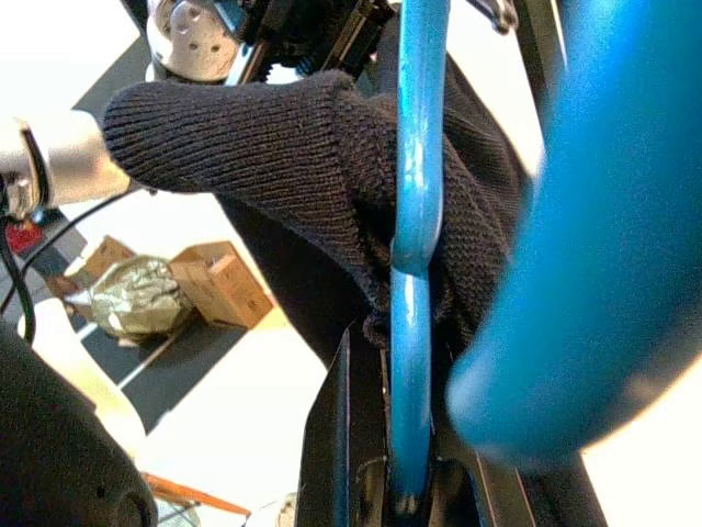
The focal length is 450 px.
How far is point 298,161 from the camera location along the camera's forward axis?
73 mm

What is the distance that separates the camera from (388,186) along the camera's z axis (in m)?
0.069

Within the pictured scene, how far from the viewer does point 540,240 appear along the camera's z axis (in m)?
0.077

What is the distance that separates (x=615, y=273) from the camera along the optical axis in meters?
0.073

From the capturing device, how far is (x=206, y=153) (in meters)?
0.075

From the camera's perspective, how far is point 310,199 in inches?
2.88

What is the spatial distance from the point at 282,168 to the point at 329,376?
0.037 metres

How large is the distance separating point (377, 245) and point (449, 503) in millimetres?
39

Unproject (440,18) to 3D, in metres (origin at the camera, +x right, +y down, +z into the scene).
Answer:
(0.013, -0.034, 0.063)

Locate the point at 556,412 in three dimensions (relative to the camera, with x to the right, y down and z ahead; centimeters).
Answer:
(3.6, 2.7, 7.8)

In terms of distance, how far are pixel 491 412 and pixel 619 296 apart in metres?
0.029

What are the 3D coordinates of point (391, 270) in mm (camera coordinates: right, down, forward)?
(6, 2, 67)

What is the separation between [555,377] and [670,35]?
69mm

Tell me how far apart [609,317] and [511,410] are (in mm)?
26

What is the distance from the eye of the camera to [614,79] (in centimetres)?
6.8

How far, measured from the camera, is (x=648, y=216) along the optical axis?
7.0 cm

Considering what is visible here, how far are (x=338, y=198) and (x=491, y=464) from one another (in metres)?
0.047

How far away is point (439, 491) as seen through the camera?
0.063m
